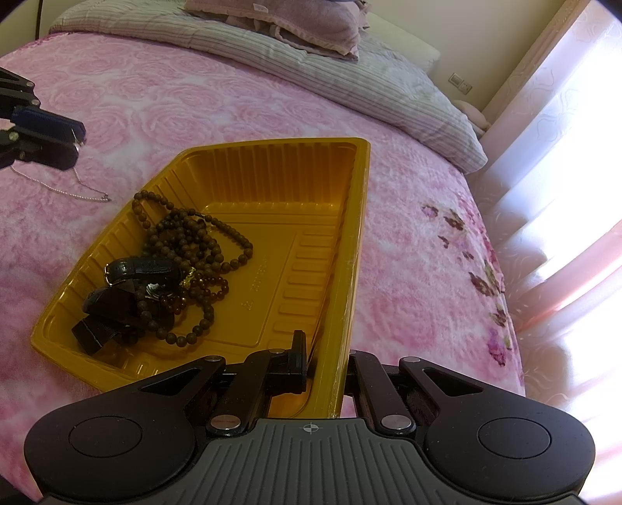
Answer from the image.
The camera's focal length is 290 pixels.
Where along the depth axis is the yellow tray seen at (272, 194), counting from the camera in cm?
Estimated at 30.1 cm.
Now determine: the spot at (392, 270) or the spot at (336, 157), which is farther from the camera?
The farther one is the spot at (392, 270).
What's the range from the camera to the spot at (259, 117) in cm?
Its depth is about 46.6 cm.
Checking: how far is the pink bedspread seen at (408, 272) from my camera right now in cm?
I'd estimate 37.4 cm.
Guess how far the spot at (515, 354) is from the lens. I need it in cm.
Roughly 37.7 cm from the viewpoint.
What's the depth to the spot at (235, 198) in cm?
It's 31.0 cm away.
